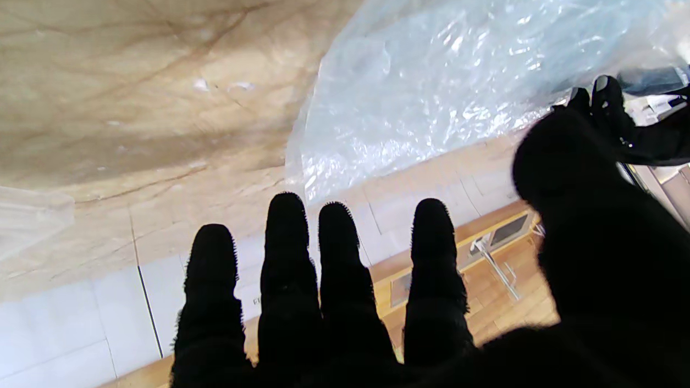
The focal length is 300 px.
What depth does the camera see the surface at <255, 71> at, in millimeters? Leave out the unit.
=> 136
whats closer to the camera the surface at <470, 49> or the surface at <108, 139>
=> surface at <108, 139>
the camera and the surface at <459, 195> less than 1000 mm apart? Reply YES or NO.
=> YES.
